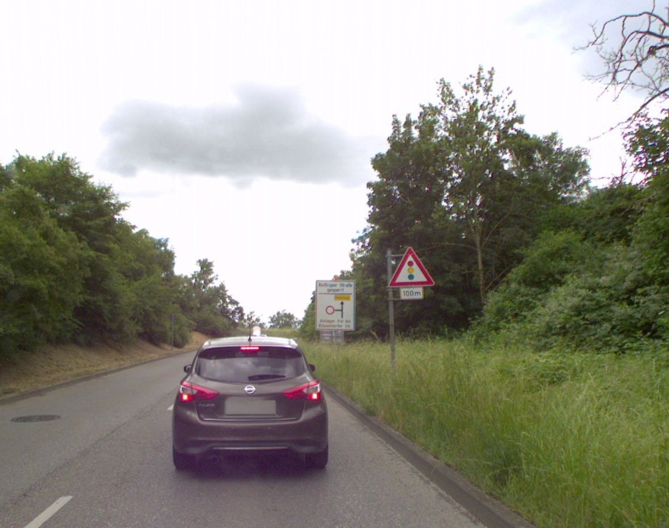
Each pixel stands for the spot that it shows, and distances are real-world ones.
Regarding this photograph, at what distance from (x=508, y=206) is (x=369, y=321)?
9.81 meters

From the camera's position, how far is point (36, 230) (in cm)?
1605

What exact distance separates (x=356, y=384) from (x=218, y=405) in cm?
637

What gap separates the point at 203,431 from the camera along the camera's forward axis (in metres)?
5.52

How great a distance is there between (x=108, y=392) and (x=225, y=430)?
945cm

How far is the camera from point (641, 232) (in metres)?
15.9

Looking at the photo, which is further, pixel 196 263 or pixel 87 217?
pixel 196 263

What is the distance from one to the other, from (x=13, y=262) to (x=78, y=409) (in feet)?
18.3

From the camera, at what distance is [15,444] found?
274 inches

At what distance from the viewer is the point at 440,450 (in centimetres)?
639

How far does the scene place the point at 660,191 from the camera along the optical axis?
1634 cm

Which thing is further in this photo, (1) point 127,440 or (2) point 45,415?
(2) point 45,415

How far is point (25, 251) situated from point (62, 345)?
987 centimetres

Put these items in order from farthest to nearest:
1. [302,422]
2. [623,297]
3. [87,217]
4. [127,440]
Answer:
[87,217], [623,297], [127,440], [302,422]

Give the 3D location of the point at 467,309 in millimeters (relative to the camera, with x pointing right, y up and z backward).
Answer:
(7031, -2613, -31778)

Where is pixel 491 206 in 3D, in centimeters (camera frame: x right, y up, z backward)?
(820, 292, -3226)

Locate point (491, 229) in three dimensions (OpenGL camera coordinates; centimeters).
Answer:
(881, 181, -3460)

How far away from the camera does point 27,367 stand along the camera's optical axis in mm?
16545

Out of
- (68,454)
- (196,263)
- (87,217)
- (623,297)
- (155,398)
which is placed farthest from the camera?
(196,263)

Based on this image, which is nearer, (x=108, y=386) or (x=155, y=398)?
(x=155, y=398)

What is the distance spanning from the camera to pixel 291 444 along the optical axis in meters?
5.69

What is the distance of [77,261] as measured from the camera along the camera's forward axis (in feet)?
53.3

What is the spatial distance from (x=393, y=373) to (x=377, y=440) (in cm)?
189
